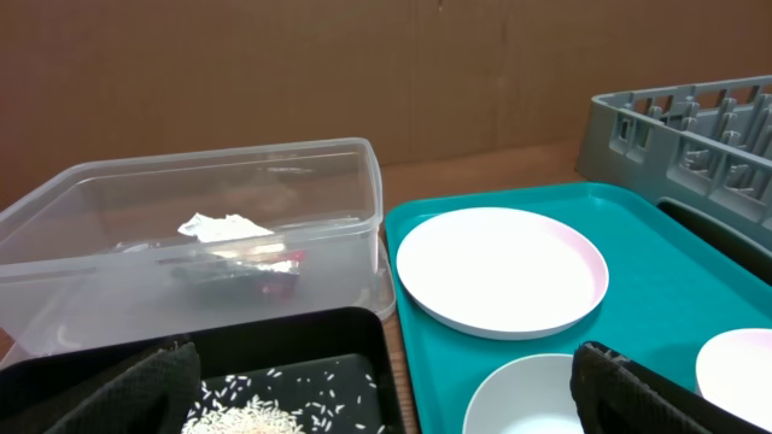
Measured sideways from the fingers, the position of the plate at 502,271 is 0.109 metres right.
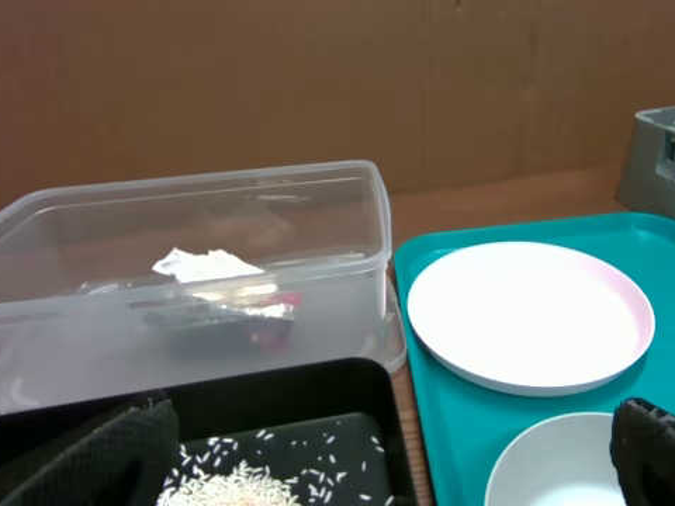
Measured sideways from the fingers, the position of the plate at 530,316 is 0.109 metres right.
